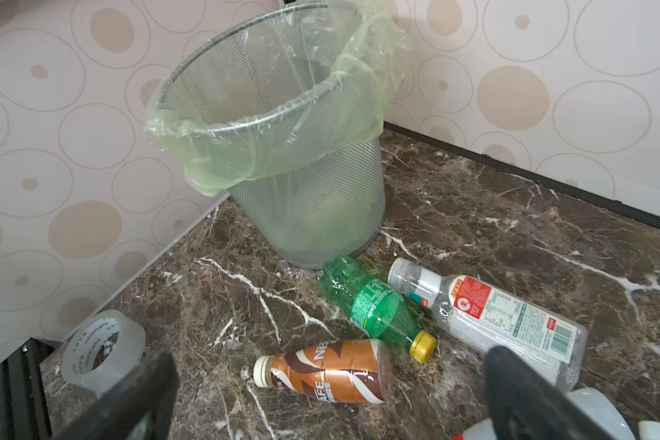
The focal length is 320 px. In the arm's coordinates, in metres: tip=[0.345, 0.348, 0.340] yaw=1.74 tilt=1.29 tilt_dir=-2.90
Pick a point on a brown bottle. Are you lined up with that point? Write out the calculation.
Brown bottle: at (326, 372)
Where the gripper would land if lowered vertically: below the image
Gap right in the image ≈ -0.071 m
Gap up in the image ≈ 0.088 m
Image right, in the arm's axes = (cos(yaw), sin(yaw)) = (cos(1.74), sin(1.74)) = (-0.168, 0.986)
Image up, in the arm's axes = (-sin(yaw), cos(yaw)) = (-0.986, -0.168)
Move = gap right · image right + gap up · image up = -0.071 · (-0.168, 0.986) + 0.088 · (-0.986, -0.168) = (-0.075, -0.085) m
Target = tip + move = (0.345, 0.348) + (-0.075, -0.085) = (0.270, 0.263) m
Distance to move = √((-0.075)² + (-0.085)²) = 0.113 m
Lined up (within 0.02 m)? 0.113 ≥ 0.02, so no
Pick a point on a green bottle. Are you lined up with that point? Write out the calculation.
Green bottle: at (373, 306)
Where the gripper would land if lowered vertically: below the image
Gap right in the image ≈ -0.014 m
Gap up in the image ≈ 0.149 m
Image right, in the arm's axes = (cos(yaw), sin(yaw)) = (cos(1.74), sin(1.74)) = (-0.168, 0.986)
Image up, in the arm's axes = (-sin(yaw), cos(yaw)) = (-0.986, -0.168)
Move = gap right · image right + gap up · image up = -0.014 · (-0.168, 0.986) + 0.149 · (-0.986, -0.168) = (-0.145, -0.039) m
Target = tip + move = (0.345, 0.348) + (-0.145, -0.039) = (0.200, 0.309) m
Distance to move = √((-0.145)² + (-0.039)²) = 0.150 m
Lined up (within 0.02 m)? 0.150 ≥ 0.02, so no
